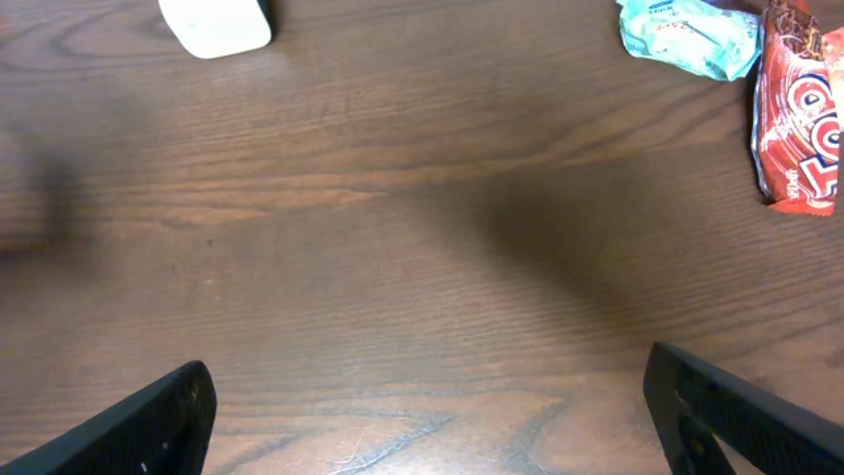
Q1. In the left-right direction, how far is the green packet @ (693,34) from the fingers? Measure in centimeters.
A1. Right: 22.0 cm

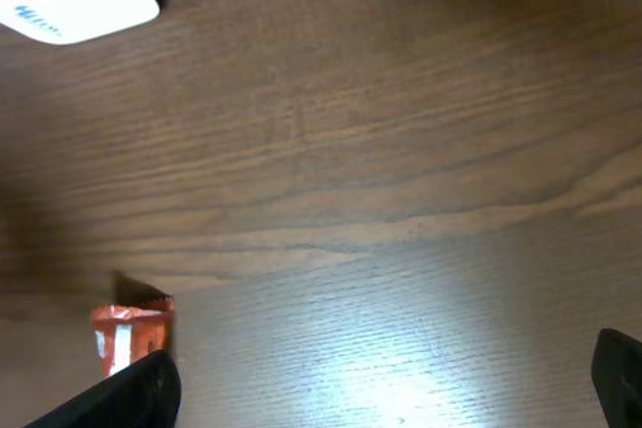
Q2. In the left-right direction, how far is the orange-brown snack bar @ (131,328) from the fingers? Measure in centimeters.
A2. Left: 17.3 cm

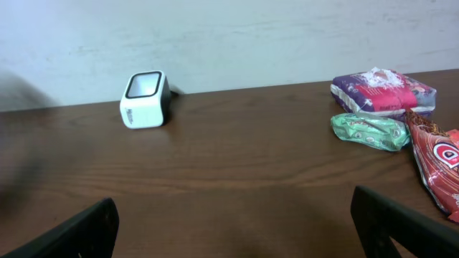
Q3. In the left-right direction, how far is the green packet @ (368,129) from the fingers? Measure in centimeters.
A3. Right: 21.5 cm

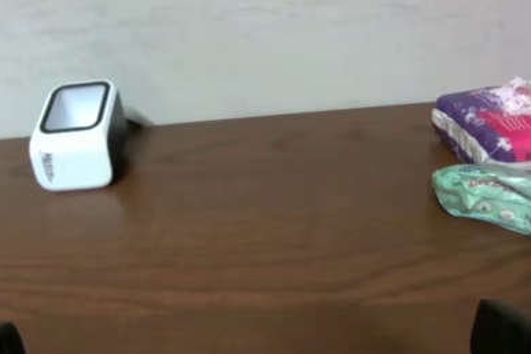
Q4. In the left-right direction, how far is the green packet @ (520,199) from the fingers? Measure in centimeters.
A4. Right: 22.4 cm

